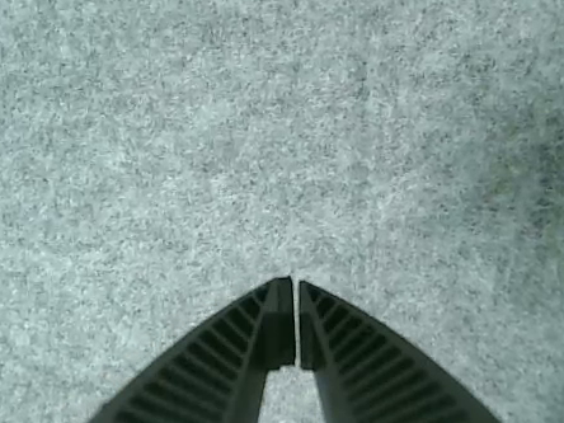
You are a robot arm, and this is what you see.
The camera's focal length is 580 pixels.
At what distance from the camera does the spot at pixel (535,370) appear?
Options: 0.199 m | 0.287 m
0.199 m
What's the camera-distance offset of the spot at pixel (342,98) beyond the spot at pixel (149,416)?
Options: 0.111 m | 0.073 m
0.111 m
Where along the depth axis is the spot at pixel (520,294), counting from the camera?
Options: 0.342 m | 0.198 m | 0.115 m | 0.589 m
0.198 m
